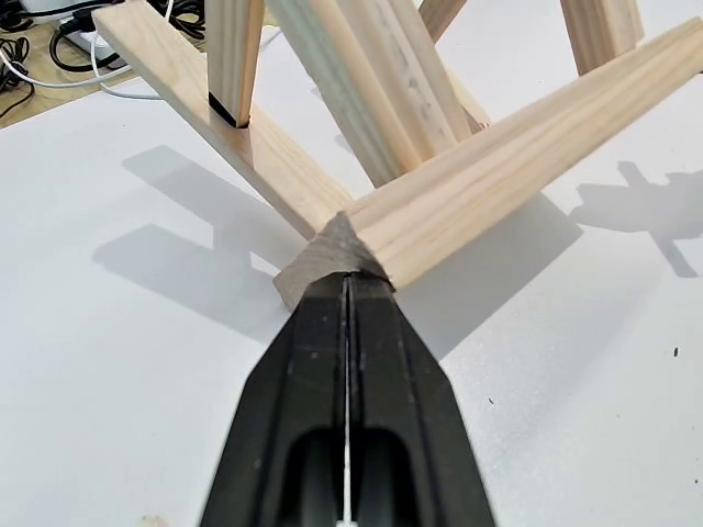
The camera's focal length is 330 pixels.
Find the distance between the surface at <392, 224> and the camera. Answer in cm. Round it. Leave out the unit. 9
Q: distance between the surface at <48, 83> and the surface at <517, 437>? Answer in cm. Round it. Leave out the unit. 57
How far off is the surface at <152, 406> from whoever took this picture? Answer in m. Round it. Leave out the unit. 0.18
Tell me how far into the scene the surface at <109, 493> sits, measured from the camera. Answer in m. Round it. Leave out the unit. 0.16
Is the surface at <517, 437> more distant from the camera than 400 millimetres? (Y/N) N
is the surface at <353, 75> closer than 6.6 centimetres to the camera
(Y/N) N
